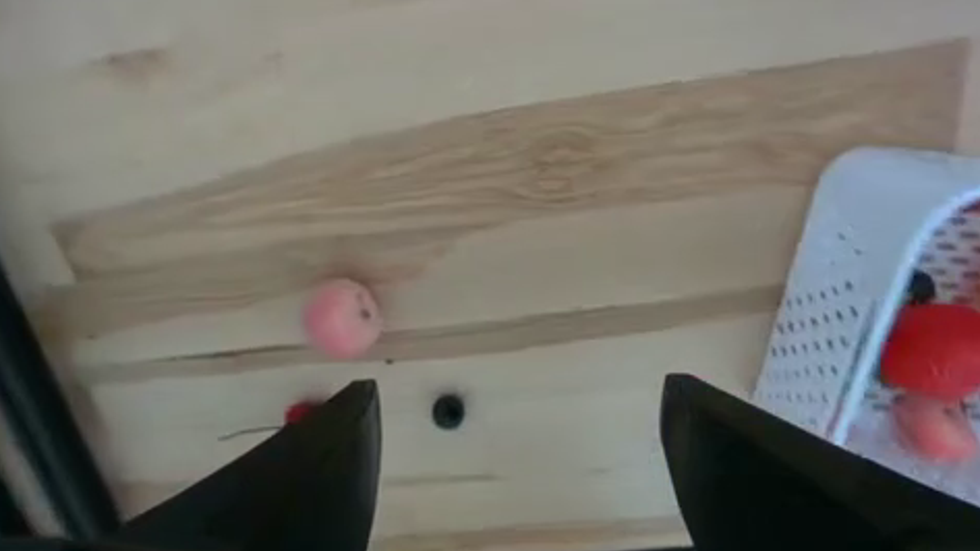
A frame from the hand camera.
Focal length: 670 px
> left or right of the gripper, the small red fruit near (x=949, y=349)? Tell me briefly.
In this image, the small red fruit near (x=949, y=349) sits on the gripper's right.
> What depth does the camera see the small red fruit near (x=949, y=349) at? Tell me briefly.
Along the camera's viewing axis, the small red fruit near (x=949, y=349) is 0.248 m out.
